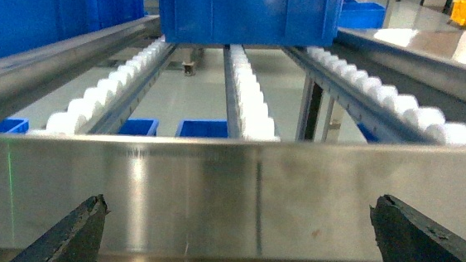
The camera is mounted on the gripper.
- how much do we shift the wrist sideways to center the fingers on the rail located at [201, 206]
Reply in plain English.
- The left-right offset of the rail located at [201, 206] with respect to the end effector is 1.3cm left.
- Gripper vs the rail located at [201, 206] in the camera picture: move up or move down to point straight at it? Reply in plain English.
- To aim directly at the rail located at [201, 206], the end effector must shift, in its own camera frame, down.
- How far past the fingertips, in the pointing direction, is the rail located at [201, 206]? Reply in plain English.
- Looking down the gripper's axis, the fingertips are behind the rail located at [201, 206] by 6.0cm.
